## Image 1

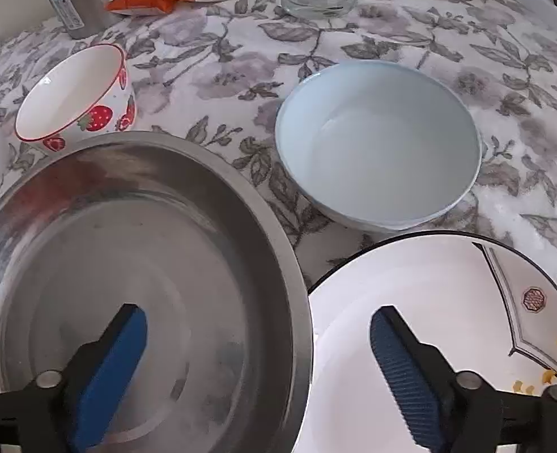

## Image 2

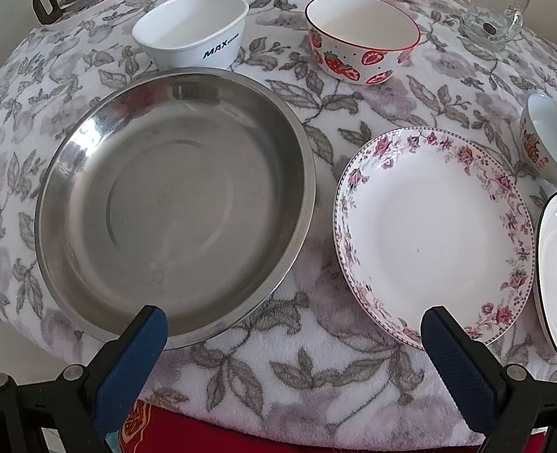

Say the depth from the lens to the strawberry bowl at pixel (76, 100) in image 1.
About 28.7 cm from the camera.
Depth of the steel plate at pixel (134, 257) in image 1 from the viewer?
Depth: 18.5 cm.
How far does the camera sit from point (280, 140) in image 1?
18.0 cm from the camera.
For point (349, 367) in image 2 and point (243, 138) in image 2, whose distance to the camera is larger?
Point (243, 138) in image 2, by depth.
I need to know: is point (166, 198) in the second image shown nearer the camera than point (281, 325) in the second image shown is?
no
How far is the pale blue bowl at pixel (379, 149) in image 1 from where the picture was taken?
Estimated at 20.5 cm.
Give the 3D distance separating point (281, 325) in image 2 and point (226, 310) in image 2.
Around 4.2 cm, point to point.
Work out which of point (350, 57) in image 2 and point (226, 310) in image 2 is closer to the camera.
It looks like point (226, 310) in image 2 is nearer.
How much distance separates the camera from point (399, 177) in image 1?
Approximately 19.7 cm.
